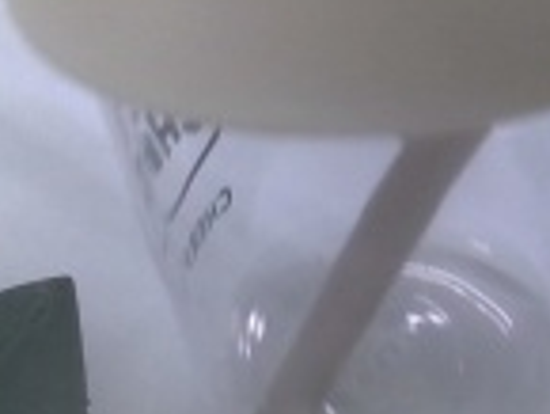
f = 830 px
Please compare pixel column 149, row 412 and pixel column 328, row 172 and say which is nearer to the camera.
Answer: The nearer one is pixel column 149, row 412.
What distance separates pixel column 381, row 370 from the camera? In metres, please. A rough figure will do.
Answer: Estimated at 0.16 m.
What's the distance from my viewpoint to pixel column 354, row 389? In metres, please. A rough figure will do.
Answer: It's roughly 0.15 m from the lens.
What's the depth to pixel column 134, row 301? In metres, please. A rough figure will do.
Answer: I'd say 0.18 m.
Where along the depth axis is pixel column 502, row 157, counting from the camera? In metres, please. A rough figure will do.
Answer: 0.20 m.
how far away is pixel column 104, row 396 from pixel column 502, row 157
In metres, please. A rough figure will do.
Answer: The distance is about 0.11 m.
